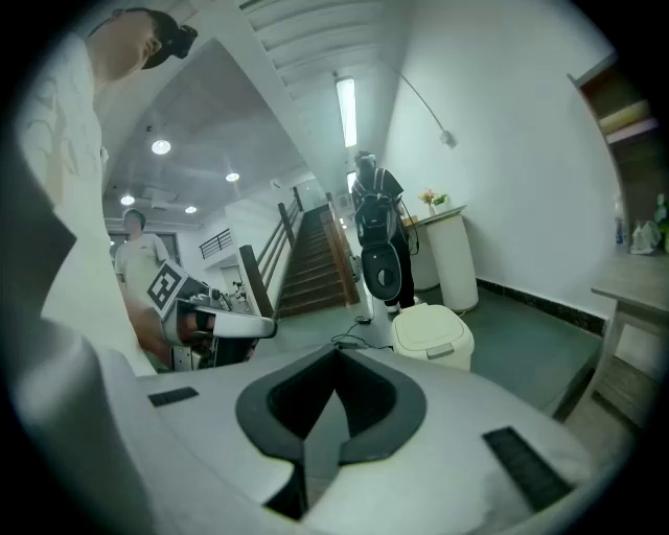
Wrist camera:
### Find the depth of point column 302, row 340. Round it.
Approx. 163cm

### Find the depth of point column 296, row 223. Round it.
Approx. 515cm

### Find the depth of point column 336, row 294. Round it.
Approx. 244cm

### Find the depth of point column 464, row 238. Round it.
Approx. 97cm

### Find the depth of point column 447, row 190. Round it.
Approx. 128cm

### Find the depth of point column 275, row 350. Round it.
Approx. 156cm

